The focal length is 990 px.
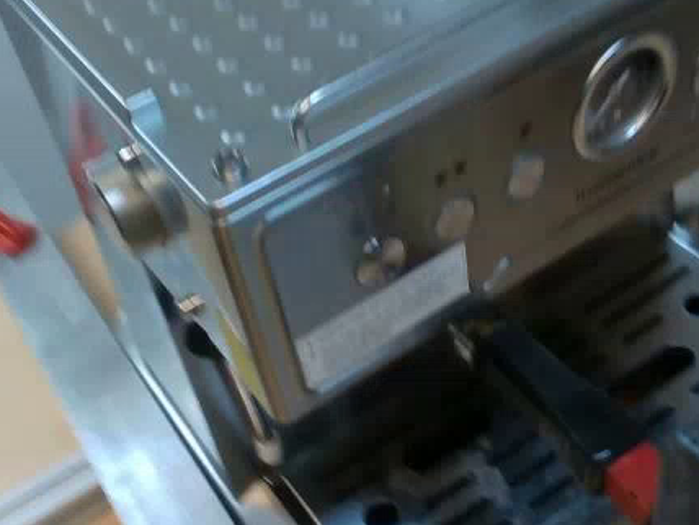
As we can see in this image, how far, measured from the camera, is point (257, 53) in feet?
1.108

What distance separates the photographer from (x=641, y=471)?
0.347 meters

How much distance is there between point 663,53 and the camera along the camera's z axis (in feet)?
1.138

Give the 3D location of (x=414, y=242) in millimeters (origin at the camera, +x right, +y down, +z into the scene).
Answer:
(21, -7, 331)

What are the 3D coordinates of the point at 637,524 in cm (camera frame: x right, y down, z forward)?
(10.0, 9.1, 35.0)

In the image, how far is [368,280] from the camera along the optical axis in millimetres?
327

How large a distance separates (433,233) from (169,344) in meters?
0.222

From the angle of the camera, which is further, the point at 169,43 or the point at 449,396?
the point at 449,396

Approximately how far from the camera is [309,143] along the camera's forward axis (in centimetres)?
29.7

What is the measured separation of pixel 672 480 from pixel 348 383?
0.781ft

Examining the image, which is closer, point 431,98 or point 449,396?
point 431,98

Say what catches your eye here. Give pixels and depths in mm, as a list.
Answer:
- slotted drip tray (685, 349): 553 mm
- metal rail (97, 414): 589 mm
- holder (546, 390): 377 mm
- round gauge (624, 95): 352 mm
- espresso machine (301, 71): 326 mm

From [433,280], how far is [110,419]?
30.7cm

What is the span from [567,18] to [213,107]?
4.55 inches

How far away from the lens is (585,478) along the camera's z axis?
0.362 m

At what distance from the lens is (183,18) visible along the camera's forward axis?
0.361m

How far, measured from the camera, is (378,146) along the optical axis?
299 millimetres
